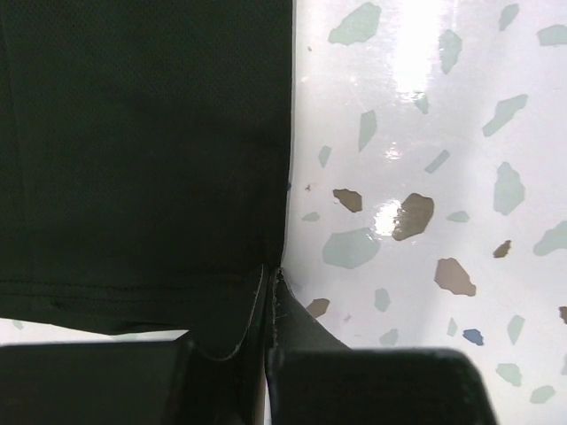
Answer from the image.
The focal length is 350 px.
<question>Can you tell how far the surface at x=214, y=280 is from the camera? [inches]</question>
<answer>6.1 in.</answer>
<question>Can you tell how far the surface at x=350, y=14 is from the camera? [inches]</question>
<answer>4.7 in.</answer>
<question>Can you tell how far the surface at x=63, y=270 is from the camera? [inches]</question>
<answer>6.3 in.</answer>
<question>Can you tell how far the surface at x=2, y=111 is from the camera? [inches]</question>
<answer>5.5 in.</answer>
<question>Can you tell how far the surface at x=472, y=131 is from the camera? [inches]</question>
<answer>5.1 in.</answer>
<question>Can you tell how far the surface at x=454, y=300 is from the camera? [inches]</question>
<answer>5.9 in.</answer>
